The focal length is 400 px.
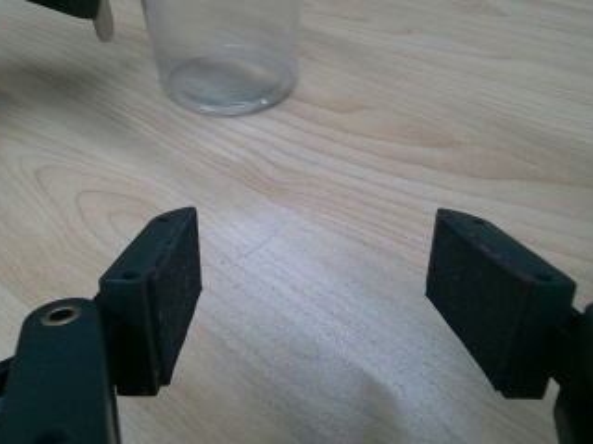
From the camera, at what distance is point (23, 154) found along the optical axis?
0.191 meters

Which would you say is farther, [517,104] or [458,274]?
[517,104]

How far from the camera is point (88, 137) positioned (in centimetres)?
19.9

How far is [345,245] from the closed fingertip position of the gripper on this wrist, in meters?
0.049

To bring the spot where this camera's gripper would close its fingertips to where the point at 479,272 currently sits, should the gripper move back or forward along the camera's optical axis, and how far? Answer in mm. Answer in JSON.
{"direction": "back", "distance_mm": 30}

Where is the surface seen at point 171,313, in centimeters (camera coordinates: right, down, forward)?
(-2.5, 1.8, 7.8)

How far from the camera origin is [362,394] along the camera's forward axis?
12.3cm

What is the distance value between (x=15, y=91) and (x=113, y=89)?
0.190 feet

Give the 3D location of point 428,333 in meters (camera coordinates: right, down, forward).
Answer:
(0.044, 0.037, 0.136)

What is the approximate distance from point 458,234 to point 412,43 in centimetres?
21.6

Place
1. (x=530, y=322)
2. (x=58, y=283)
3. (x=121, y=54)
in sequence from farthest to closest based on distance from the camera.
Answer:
1. (x=121, y=54)
2. (x=58, y=283)
3. (x=530, y=322)

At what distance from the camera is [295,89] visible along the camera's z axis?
0.228 meters

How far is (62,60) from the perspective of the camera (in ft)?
0.817

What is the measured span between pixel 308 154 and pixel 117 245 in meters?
0.094

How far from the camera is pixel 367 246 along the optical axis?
159mm

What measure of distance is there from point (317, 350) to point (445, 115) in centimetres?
14.7

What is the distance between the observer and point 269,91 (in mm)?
212

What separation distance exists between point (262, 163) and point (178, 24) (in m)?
0.072

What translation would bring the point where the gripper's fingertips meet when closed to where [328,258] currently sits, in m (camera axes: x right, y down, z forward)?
(0.008, 0.007, 0.042)

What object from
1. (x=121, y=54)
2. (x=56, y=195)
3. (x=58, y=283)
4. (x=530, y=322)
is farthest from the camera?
(x=121, y=54)

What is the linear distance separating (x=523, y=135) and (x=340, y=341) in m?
0.147

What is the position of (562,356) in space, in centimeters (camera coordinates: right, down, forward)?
(4.4, 2.2, 6.9)

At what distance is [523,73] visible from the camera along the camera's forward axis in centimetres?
24.3

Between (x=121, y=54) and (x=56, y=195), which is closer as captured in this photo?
(x=56, y=195)

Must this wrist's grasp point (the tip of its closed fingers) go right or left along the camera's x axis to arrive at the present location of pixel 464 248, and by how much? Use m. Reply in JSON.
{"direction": "right", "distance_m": 0.031}

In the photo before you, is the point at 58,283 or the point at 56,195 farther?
the point at 56,195

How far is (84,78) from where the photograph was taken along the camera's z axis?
23.5cm
